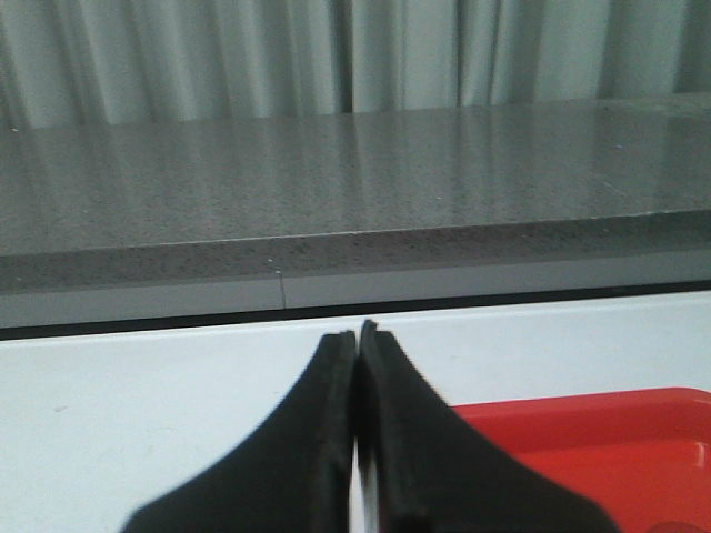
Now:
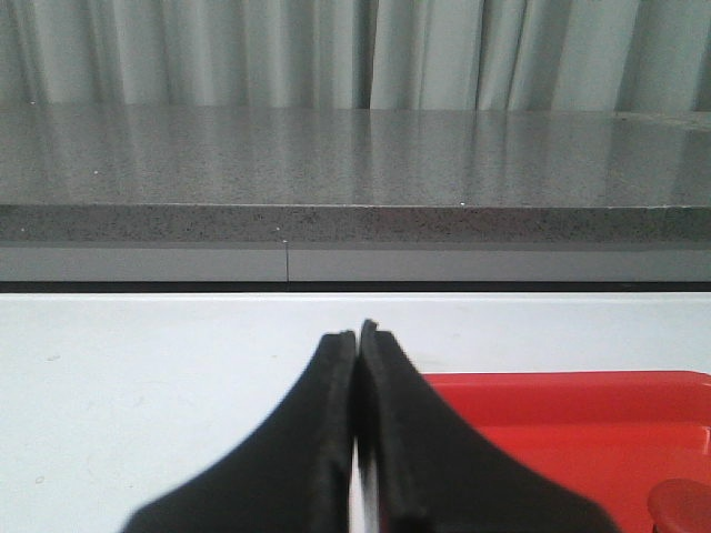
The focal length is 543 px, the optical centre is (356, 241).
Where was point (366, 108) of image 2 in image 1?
[349, 112]
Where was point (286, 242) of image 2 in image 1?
[279, 273]
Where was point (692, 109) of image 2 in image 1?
[673, 90]
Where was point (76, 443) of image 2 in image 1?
[90, 502]
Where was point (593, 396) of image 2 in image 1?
[586, 419]
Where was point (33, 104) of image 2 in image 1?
[15, 130]
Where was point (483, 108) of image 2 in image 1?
[466, 103]
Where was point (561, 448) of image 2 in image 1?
[558, 472]
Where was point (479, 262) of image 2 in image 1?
[470, 277]
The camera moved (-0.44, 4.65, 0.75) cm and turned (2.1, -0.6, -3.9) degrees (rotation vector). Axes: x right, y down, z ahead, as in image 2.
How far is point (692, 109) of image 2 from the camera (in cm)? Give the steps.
Same point in image 1: (673, 90)
Lens distortion: small
Without the rotation = (673, 90) rotated by (-2.1, 0.6, 3.9) degrees = (687, 132)
Shift in y = 132 - 109 = 23 px
Pixels from centre = 132 - 241 = -109 px
Depth = (focal length * move down - pixels from centre * move ahead) / shift = (543 * 4.65 - (-109) * 0.75) / 23 = (2524.95 - (-81.75)) / 23 = 2606.7 / 23 = 113.3 cm
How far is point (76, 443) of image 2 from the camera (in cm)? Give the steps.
Same point in image 1: (90, 502)
Lens distortion: small
Without the rotation = (90, 502) rotated by (-2.1, 0.6, 3.9) degrees = (74, 507)
Shift in y = 507 - 443 = 64 px
Pixels from centre = 507 - 241 = 266 px
Depth = (focal length * move down - pixels from centre * move ahead) / shift = (543 * 4.65 - 266 * 0.75) / 64 = (2524.95 - 199.5) / 64 = 2325.45 / 64 = 36.3 cm
